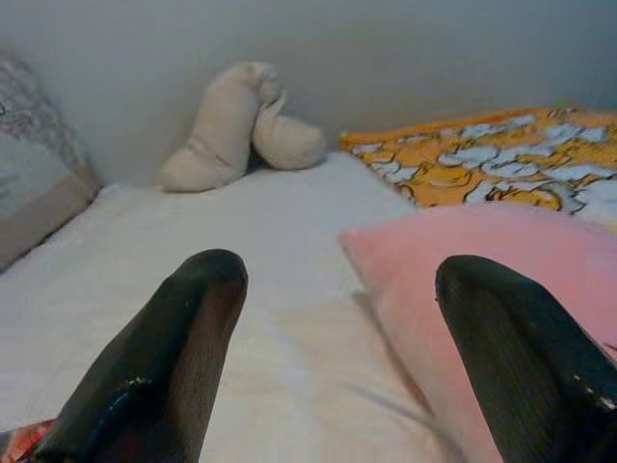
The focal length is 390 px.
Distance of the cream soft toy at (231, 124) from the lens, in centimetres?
I'd estimate 104.0 centimetres.

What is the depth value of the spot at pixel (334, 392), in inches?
Approximately 14.1 inches.

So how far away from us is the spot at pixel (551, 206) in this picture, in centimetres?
It's 62.3 centimetres away.

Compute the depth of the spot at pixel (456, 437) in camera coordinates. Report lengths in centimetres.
About 22.7 centimetres from the camera.

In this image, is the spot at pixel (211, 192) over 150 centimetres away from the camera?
no

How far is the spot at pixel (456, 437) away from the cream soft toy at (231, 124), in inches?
Approximately 37.6 inches.

